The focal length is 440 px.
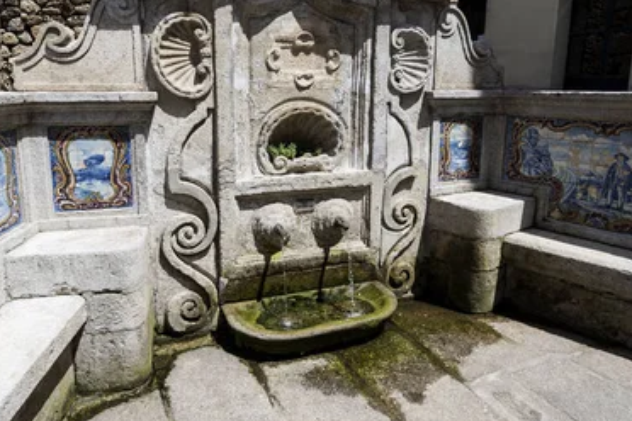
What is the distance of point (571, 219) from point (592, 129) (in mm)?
848

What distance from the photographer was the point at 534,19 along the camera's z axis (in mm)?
7072

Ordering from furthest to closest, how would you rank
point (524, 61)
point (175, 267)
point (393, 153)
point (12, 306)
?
point (524, 61) → point (393, 153) → point (175, 267) → point (12, 306)

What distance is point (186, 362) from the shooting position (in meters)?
3.39

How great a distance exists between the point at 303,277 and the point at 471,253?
62.2 inches

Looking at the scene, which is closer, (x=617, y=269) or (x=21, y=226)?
(x=21, y=226)

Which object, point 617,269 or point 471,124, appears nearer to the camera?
point 617,269

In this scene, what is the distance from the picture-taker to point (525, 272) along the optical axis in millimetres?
4220

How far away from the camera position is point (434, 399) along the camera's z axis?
308 centimetres

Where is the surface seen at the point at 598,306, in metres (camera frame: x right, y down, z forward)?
(2.29, 0.76, 3.82)

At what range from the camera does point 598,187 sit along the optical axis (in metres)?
4.02

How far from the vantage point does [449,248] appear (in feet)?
14.5

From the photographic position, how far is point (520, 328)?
4.05 meters

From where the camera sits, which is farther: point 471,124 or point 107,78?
point 471,124

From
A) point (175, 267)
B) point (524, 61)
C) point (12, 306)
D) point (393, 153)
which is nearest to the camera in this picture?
point (12, 306)

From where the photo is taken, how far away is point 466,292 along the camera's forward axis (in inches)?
168

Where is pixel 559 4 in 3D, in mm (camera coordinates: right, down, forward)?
(3686, -3165, 6667)

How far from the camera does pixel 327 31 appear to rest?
12.4ft

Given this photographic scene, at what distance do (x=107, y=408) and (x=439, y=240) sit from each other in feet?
10.6

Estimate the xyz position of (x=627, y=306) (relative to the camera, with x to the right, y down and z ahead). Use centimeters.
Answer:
(241, 73, 365)

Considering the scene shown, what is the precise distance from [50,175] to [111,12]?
4.18 ft

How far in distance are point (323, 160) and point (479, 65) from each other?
1.95m

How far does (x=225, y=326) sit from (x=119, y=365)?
0.98 meters
